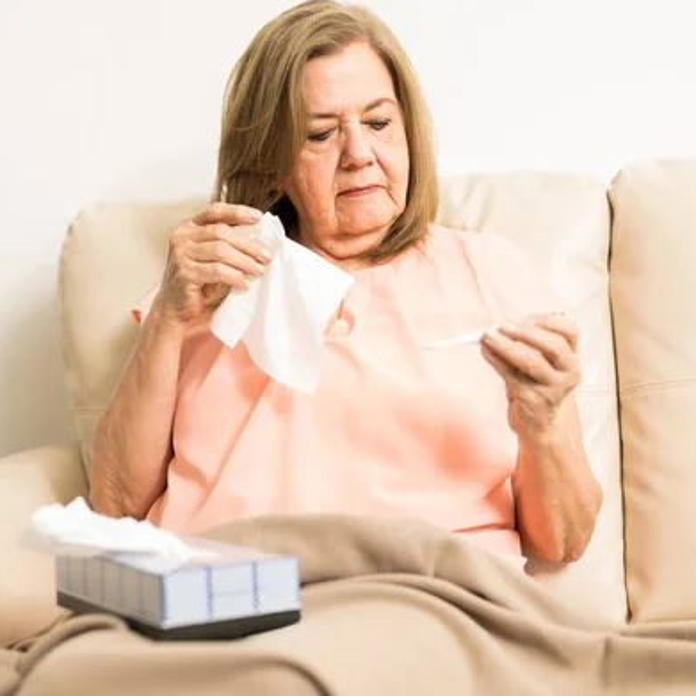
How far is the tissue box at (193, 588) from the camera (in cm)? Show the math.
Endpoints: (56, 588), (300, 588)
Actual span ≈ 20.3 cm
Apparent span = 300 − 56 = 244 px
Focal length ≈ 1290 px
Distance from the camera = focal length × actual span / apparent span = 1290 × 20.3 / 244 = 107.3 cm
